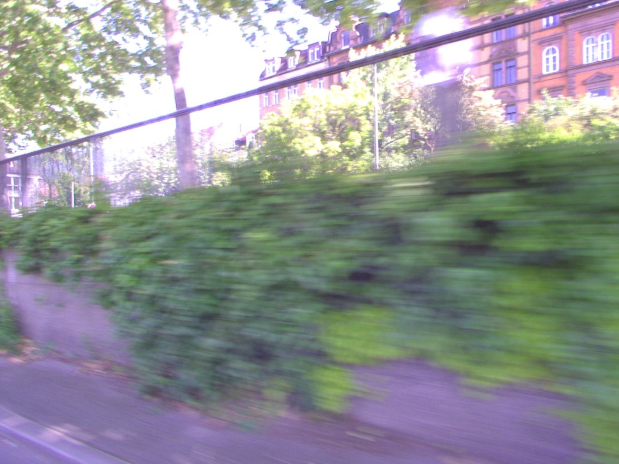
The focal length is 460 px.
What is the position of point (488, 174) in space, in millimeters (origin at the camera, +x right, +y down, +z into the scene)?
(994, -311, 2433)

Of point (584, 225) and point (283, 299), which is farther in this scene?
point (283, 299)

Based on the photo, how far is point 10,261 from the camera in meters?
7.12

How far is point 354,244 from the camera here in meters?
2.92

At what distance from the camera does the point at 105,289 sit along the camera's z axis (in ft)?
17.8

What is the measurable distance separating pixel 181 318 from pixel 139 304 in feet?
1.35

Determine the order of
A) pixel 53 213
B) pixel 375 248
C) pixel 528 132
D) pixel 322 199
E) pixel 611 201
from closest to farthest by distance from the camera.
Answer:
pixel 611 201, pixel 528 132, pixel 375 248, pixel 322 199, pixel 53 213

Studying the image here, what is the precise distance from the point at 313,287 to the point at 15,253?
578cm

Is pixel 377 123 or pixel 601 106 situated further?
pixel 377 123

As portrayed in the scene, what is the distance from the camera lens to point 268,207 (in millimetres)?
3520

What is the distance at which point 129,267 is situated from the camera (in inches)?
163

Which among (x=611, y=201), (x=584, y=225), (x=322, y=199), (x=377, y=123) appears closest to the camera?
(x=611, y=201)

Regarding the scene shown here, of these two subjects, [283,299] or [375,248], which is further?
[283,299]

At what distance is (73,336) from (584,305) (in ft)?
18.9

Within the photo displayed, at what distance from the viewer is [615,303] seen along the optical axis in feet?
6.38

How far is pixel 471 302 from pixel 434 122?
1387 millimetres

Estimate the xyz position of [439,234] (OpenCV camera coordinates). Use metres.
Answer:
(0.70, 0.01, 2.40)

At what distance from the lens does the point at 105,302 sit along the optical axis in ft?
15.4

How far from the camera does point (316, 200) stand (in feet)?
10.2

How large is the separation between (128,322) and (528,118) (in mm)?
3743

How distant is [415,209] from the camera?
2.40m

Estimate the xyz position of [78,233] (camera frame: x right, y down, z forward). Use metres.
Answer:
(-2.49, 0.02, 5.31)

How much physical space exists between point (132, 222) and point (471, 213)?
10.7 ft
